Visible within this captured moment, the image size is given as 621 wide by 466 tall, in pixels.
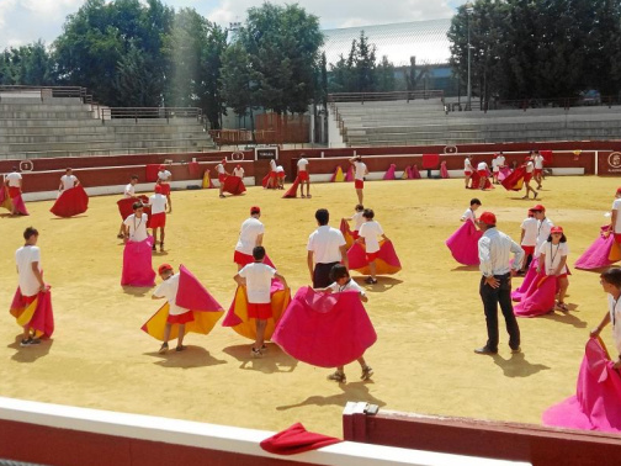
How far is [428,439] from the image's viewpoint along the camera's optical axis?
371 centimetres

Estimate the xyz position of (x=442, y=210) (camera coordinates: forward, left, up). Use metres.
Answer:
(21.73, -3.83, 0.66)

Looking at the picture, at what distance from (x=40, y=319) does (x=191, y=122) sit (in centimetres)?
3435

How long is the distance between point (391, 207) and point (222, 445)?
63.7 feet

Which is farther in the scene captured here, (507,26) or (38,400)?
(507,26)

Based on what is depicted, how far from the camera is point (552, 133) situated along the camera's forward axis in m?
42.4

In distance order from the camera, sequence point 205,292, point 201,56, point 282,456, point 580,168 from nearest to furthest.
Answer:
1. point 282,456
2. point 205,292
3. point 580,168
4. point 201,56

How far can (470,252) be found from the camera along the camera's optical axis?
1382 cm

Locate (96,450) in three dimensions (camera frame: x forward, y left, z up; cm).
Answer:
(356, 100, -102)

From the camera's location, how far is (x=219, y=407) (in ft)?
23.6

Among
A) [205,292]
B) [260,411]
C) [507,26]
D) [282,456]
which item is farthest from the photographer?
[507,26]

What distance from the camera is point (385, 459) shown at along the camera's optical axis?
3044 millimetres

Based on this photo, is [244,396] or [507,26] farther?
[507,26]

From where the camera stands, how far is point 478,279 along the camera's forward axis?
502 inches

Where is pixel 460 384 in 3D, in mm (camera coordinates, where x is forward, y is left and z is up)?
(7671, -1529, -1541)

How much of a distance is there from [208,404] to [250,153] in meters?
28.1

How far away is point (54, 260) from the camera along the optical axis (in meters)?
15.3

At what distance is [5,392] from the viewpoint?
7.80m

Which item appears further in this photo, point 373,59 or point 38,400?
point 373,59

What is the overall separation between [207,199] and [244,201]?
1.99 m

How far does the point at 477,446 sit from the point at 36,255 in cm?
721

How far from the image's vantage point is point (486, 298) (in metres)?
8.49

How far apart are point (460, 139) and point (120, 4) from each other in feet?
140
